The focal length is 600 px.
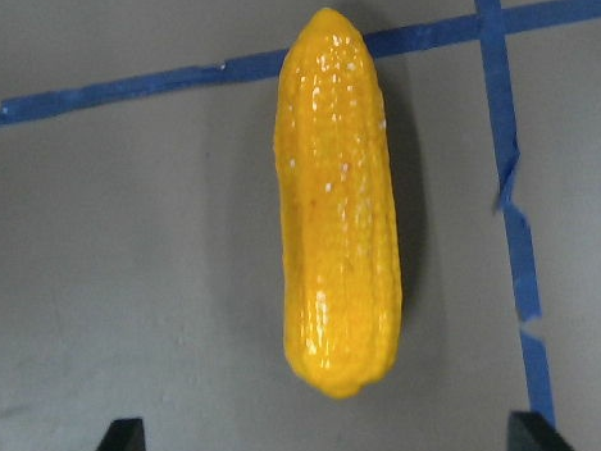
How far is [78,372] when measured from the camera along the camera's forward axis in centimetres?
24.1

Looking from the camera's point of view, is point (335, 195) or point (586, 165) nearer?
point (335, 195)

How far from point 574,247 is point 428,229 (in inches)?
2.38

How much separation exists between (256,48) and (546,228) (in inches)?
5.39

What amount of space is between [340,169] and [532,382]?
0.130 meters

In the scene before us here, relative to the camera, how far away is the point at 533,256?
0.807 feet

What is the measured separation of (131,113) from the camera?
0.754 feet

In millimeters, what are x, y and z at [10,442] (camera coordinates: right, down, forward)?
(-120, 90, 242)

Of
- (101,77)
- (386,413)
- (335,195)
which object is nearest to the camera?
(335,195)

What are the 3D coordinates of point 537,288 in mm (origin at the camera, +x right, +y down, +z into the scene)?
(97, 26, 248)

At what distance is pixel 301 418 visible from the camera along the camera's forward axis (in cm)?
24.8

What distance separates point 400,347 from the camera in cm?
24.7

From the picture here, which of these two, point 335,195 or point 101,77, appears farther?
point 101,77

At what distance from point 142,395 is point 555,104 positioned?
0.204 m

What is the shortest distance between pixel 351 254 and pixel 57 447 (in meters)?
0.151

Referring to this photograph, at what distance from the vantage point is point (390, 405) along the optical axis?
250 millimetres

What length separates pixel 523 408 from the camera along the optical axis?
0.830ft

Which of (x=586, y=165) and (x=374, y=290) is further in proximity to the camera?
(x=586, y=165)

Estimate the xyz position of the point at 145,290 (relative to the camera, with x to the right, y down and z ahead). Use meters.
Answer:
(-0.063, 0.026, 0.238)

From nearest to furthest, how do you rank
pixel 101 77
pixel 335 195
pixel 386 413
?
pixel 335 195 → pixel 101 77 → pixel 386 413

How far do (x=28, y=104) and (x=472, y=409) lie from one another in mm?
218

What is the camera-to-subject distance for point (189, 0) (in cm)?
22.6

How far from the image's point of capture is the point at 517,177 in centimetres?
24.2
